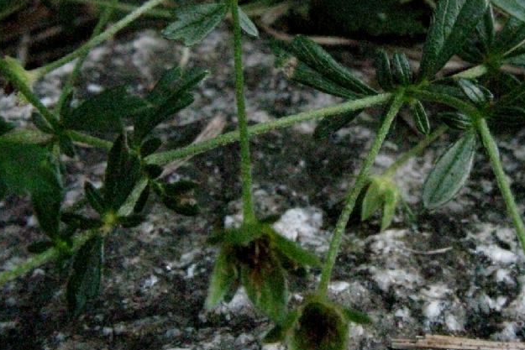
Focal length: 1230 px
Could you estimate how far the hairy stem located at x=243, y=121 is from the camera in inches? Answer: roughly 5.5 in
So how far away from us is pixel x=364, y=221 in this picture in inches? Answer: roughly 6.3 in
Is the gap between the camera and the thin stem located at x=266, y=128 smaller than 7.6 in? Write 1 for yes and 0 for no. Answer: 1
Depth to pixel x=512, y=330, please. [inches] Answer: roughly 5.8 in
Compute the depth of pixel x=155, y=274 in camera coordinates. [inches] Answer: roughly 5.9 in
I want to know how far pixel x=428, y=146 is from the camera. [inches] Answer: roughly 6.9 in
